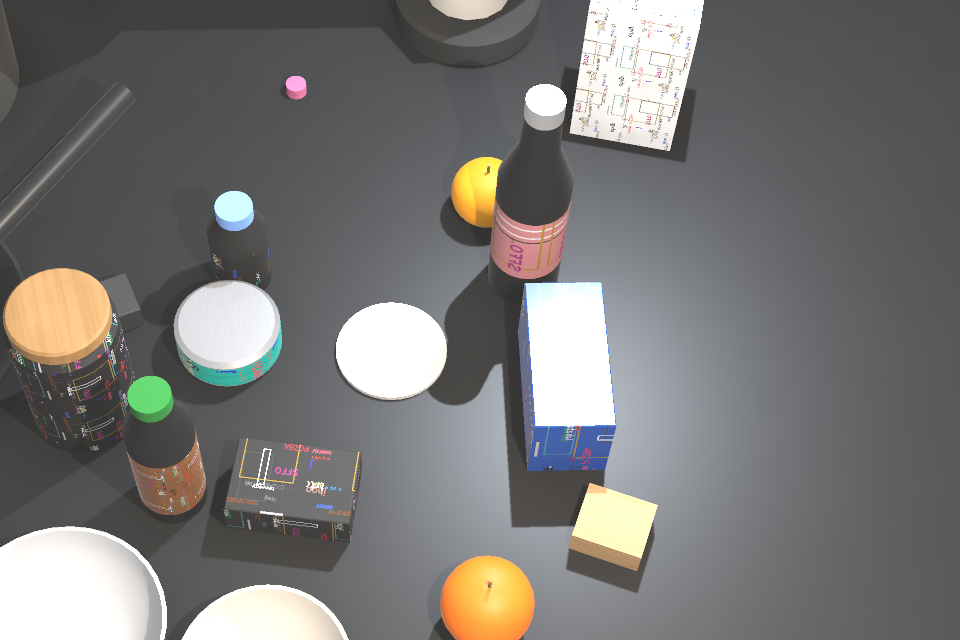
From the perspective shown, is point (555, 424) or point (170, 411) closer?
point (170, 411)

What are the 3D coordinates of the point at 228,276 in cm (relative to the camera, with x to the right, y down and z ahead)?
(-20.6, -3.6, 130.2)

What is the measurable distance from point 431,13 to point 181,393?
434mm

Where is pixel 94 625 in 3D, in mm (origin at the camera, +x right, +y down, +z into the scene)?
(-283, 224, 1167)

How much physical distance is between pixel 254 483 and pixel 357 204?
0.977 feet

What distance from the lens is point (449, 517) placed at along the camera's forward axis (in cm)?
123.2

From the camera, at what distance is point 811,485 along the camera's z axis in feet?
4.14

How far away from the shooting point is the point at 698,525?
123.9cm

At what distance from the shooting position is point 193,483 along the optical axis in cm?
118.3

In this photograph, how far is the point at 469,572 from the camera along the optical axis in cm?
114.5

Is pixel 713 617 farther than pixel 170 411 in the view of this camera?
Yes

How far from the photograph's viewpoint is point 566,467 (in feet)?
4.11

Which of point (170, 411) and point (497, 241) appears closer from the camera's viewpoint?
point (170, 411)

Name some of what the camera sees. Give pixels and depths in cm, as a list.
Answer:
- coaster (391, 351): 130.4 cm
- bottle (239, 241): 126.7 cm

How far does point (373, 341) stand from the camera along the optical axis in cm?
130.8

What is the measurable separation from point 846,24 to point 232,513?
2.513 ft

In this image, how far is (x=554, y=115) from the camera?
1154 mm

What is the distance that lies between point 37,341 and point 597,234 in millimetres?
496
